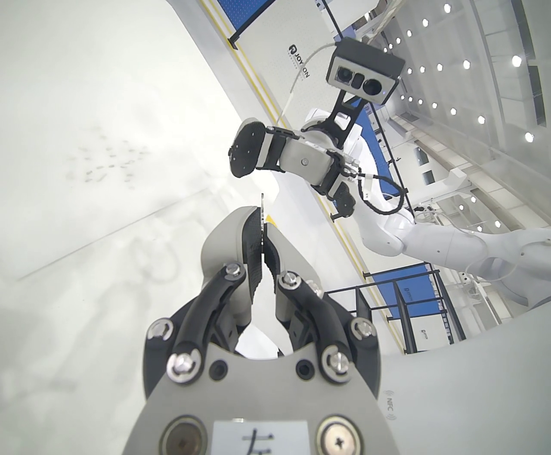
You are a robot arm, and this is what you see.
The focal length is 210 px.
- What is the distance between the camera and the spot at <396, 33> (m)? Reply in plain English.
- Close to 4.81 m.
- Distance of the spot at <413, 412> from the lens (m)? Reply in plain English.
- Approximately 0.26 m.
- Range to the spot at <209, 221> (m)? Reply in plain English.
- Approximately 0.38 m.
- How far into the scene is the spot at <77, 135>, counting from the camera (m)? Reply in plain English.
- It's 0.23 m away.
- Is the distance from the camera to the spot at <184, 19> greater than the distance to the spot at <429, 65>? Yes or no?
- No
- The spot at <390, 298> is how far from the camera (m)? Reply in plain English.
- About 4.37 m from the camera.
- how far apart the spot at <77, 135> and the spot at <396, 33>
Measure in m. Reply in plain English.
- Best guess: 7.55 m.
